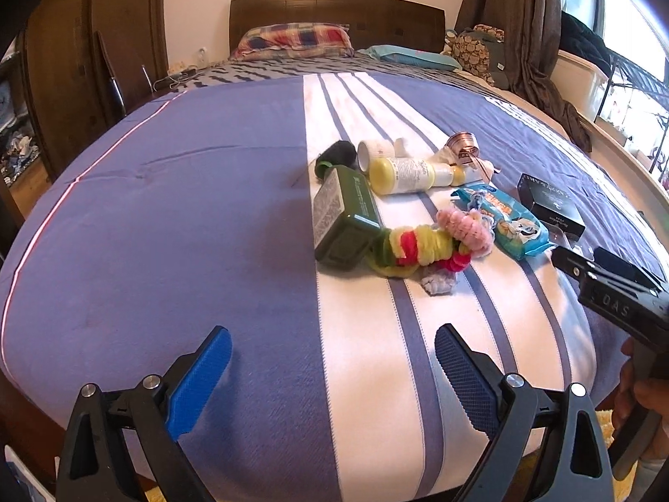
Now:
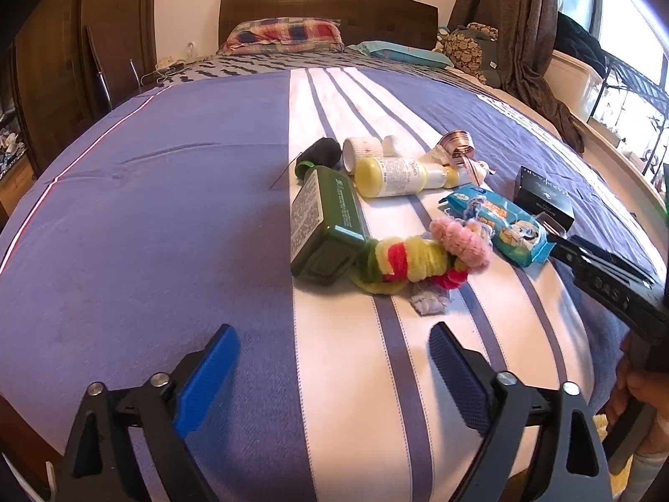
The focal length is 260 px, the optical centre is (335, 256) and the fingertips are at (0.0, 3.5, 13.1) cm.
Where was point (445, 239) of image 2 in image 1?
[449, 226]
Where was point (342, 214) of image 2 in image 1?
[361, 206]
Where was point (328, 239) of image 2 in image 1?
[348, 227]
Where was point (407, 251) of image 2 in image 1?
[417, 237]
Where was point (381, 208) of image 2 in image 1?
[393, 204]
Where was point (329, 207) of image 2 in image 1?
[349, 199]
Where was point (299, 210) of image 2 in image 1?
[321, 204]
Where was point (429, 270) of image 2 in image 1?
[437, 255]
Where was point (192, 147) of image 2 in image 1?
[214, 149]
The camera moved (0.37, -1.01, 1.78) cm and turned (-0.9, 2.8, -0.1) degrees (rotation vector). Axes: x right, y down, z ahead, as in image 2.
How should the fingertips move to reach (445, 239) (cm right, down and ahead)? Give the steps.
Same point in image 1: (449, 226)
Lens distortion: too large to triangulate
Depth ≈ 11.6 cm
Right of the camera ≈ 5.2 cm
Down from the camera ≈ -0.8 cm
From the fingertips = (right, down, depth) − fingertips = (5.2, -0.8, 11.6) − (0.0, 3.5, 13.1) = (5.2, -4.3, -1.5) cm
Between the fingers? no
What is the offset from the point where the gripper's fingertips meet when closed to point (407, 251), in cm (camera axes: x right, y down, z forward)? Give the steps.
Same point in image 1: (417, 237)
Lens distortion: small
Without the rotation = (417, 237) rotated by (0.9, -2.8, 0.1) degrees = (403, 233)
Parallax in y = 233 − 251 = -18 px
Pixels from centre = 233 − 256 = -23 px
Depth = (focal length × move down − pixels from centre × move ahead) ÷ parallax = (260 × (-1.01) − (-23) × 1.78) ÷ (-18) = (-262.6 − (-40.94)) ÷ (-18) = -221.66 ÷ (-18) = 12.3 cm
Right of the camera = (x − centre x) × depth ÷ focal length = (407 − 335) × 12.3 ÷ 260 = 3.4 cm
Down from the camera = (y − centre y) × depth ÷ focal length = (251 − 256) × 12.3 ÷ 260 = -0.2 cm
From the fingertips = (right, down, depth) − fingertips = (3.4, -0.2, 12.3) − (0.0, 3.5, 13.1) = (3.4, -3.7, -0.8) cm
Between the fingers? no
